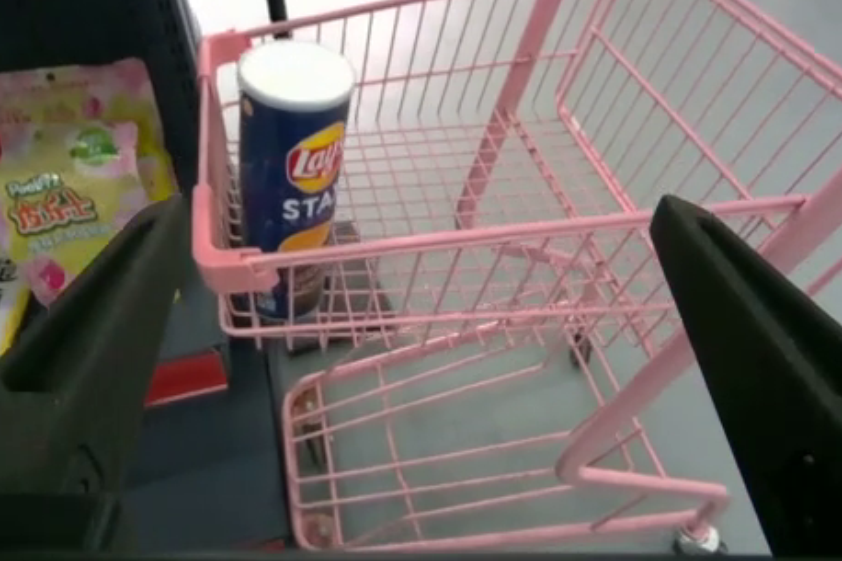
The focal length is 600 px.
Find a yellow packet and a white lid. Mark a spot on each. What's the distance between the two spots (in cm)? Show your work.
Yellow packet: pixel (45, 183), depth ≈ 51.5 cm
White lid: pixel (296, 74), depth ≈ 34.3 cm
Offset in the image plane ≈ 24.2 cm
Depth offset = 51.5 − 34.3 = 17.2 cm
Straight-line distance = √(offset in the image plane² + depth offset²) = √(24.2² + 17.2²) = 29.7 cm
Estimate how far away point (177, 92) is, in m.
0.69
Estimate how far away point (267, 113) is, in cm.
33.5
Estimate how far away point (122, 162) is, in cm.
50.5
